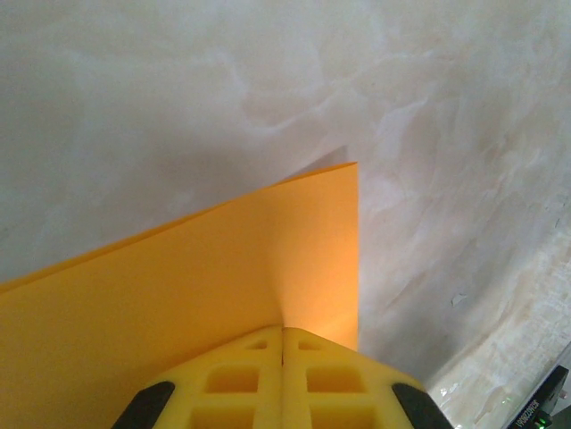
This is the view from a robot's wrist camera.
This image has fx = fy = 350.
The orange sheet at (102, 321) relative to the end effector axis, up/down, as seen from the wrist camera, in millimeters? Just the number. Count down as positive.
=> -27
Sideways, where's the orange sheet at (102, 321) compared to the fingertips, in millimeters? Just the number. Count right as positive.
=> -33
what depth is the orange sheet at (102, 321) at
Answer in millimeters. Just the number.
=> 63
